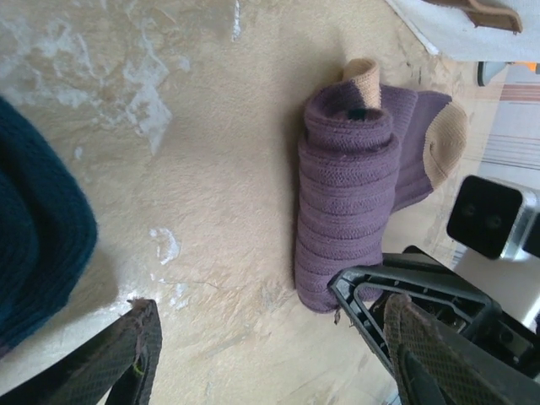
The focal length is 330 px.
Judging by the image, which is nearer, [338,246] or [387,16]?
[338,246]

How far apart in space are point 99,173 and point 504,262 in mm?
210

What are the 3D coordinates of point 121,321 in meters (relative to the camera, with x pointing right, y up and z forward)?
(-0.034, -0.029, 0.077)

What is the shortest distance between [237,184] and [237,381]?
0.102 meters

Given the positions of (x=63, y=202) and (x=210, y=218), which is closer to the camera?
(x=63, y=202)

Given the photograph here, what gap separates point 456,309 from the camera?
6.56 inches

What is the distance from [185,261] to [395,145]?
9.5 centimetres

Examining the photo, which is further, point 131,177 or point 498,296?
point 498,296

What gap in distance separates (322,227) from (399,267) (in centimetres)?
7.3

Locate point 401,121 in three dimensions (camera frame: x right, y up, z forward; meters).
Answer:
(0.079, 0.047, 0.192)

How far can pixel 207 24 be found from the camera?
0.101 metres

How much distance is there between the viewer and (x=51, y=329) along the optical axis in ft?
0.290

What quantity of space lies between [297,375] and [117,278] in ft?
0.511

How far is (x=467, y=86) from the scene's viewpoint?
1.147ft

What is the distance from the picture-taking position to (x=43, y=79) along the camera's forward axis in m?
0.074

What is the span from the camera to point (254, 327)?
0.527ft

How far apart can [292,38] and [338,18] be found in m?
0.035

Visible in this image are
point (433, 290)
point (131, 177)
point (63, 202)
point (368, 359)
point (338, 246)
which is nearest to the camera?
point (63, 202)

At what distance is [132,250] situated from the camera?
10.1 centimetres

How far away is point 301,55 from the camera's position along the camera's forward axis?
0.137 metres

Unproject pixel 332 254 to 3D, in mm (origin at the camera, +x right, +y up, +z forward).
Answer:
(30, -24, 149)

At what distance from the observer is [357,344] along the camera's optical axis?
0.934 feet

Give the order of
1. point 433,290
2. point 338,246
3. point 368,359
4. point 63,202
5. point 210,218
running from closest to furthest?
point 63,202 < point 210,218 < point 338,246 < point 433,290 < point 368,359
